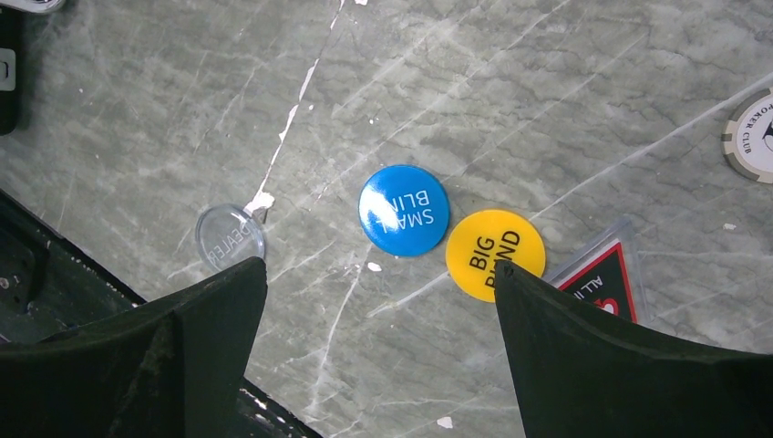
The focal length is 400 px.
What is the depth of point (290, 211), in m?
0.24
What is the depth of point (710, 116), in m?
0.17
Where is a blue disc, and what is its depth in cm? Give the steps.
Pixel: (404, 198)
Edges: (358, 210), (449, 210)
Apparent span = 449 - 358 = 91 px
Physical span ≈ 5.0 cm
Depth = focal length × physical span / apparent span = 400 × 5.0 / 91 = 22.0 cm
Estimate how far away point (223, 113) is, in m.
0.24
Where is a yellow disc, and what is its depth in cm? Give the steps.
Pixel: (495, 236)
Edges: (450, 275), (535, 229)
Apparent span = √((535 - 450)² + (275 - 229)²) = 97 px
Physical span ≈ 5.0 cm
Depth = focal length × physical span / apparent span = 400 × 5.0 / 97 = 20.6 cm
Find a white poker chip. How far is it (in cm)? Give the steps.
Pixel: (747, 137)
Edges: (747, 99), (747, 177)
Apparent span = 177 - 99 = 78 px
Physical span ≈ 3.2 cm
Depth = focal length × physical span / apparent span = 400 × 3.2 / 78 = 16.4 cm
